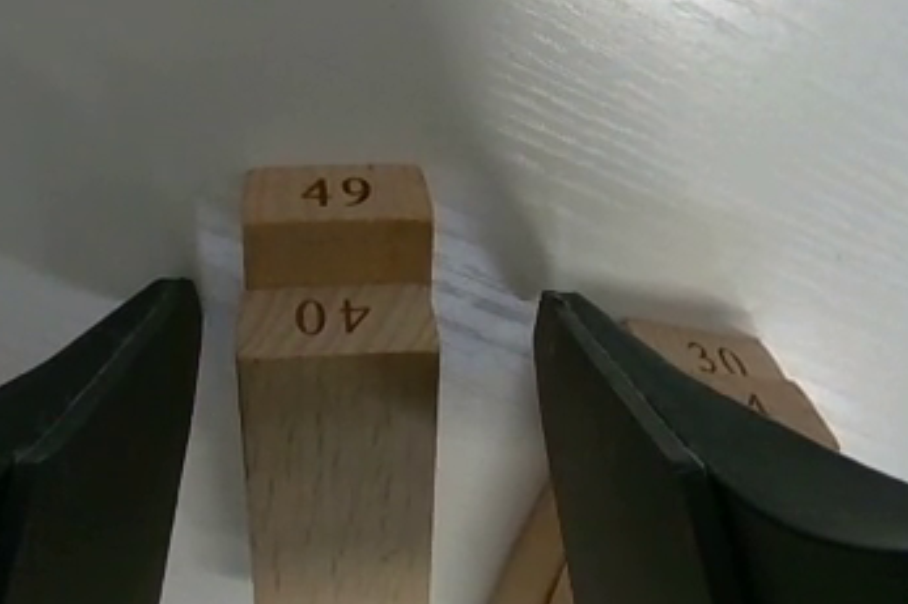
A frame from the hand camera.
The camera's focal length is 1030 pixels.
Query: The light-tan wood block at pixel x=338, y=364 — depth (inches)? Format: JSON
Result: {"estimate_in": 4.8}
